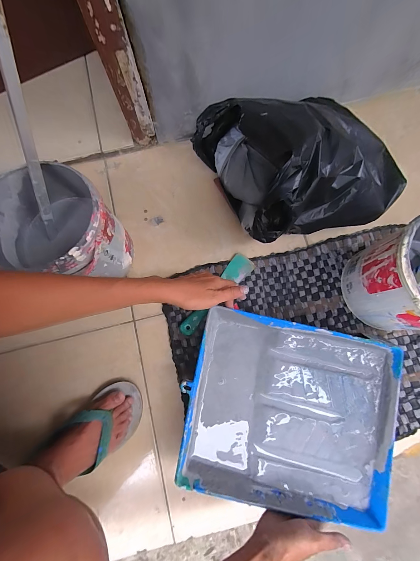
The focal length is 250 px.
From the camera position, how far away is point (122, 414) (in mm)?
445

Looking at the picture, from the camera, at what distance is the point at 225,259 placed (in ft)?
1.763

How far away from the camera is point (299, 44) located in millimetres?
527

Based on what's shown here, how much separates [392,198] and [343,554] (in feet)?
2.410

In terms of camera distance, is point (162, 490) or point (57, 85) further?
point (57, 85)

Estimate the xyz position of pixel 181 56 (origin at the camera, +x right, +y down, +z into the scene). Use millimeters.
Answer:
(-51, -407, 449)

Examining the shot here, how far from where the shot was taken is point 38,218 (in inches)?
17.92

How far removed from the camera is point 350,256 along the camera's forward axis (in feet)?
1.774

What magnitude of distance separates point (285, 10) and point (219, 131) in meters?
0.231

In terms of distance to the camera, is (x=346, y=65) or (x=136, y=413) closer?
(x=136, y=413)

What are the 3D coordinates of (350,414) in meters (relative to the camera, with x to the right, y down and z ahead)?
(0.251, 0.238, 0.440)

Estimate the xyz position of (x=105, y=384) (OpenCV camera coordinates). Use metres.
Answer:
(-0.205, 0.204, 0.483)

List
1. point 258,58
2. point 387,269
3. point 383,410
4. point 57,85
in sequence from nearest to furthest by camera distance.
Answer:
point 387,269, point 383,410, point 258,58, point 57,85

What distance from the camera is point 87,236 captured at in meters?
0.350

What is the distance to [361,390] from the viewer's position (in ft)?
1.457

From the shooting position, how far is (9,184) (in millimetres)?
378

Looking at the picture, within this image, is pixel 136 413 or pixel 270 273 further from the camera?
pixel 270 273

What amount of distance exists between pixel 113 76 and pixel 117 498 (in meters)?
0.756

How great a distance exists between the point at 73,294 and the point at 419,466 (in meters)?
0.791

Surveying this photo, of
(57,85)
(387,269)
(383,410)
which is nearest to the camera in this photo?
(387,269)

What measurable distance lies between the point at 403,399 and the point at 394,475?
22.7 cm

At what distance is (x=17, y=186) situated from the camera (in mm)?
392

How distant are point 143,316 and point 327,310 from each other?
0.382m
